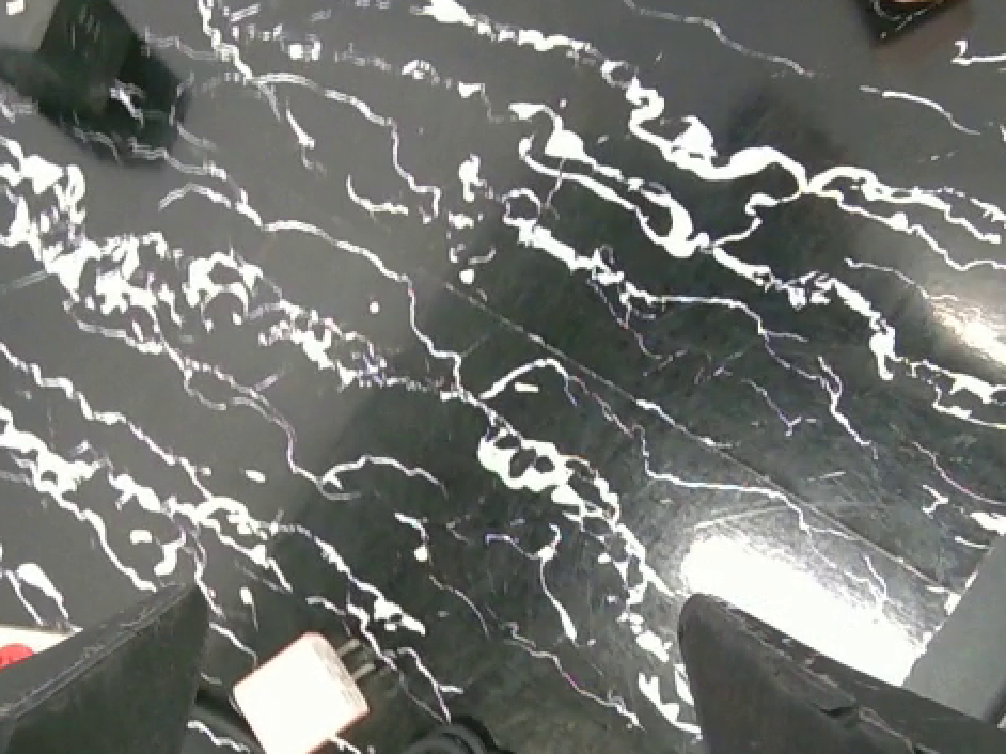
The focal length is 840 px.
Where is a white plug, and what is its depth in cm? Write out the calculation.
Position in the image: (302, 697)
Endpoints: (254, 733), (344, 668)
Size in the image = √((344 − 254)² + (733 − 668)²) = 111 px
Physical size ≈ 4.7 cm
Distance from the camera = focal length × physical size ÷ size in the image = 840 × 4.7 ÷ 111 = 35.6 cm
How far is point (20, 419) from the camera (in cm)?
45.5
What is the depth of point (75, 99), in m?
0.469
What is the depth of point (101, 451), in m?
0.439
